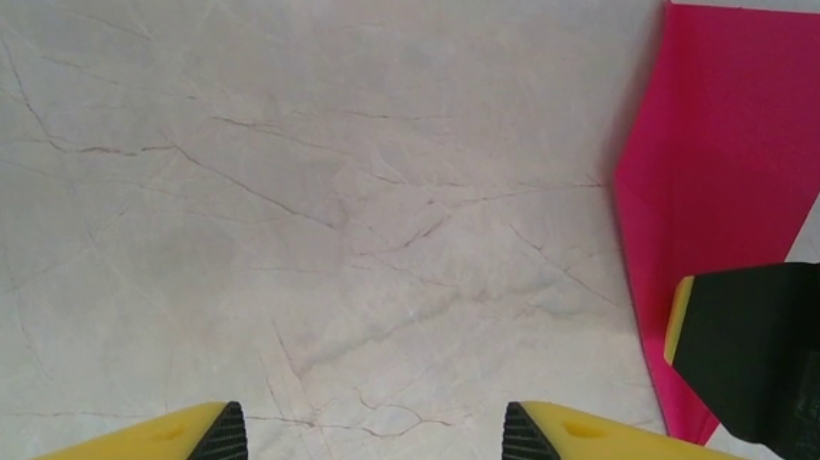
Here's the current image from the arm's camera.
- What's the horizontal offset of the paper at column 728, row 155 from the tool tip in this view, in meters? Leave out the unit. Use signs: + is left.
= -0.164
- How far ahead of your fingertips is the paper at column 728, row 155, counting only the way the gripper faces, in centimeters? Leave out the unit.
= 17.3
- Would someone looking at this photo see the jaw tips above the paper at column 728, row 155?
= no
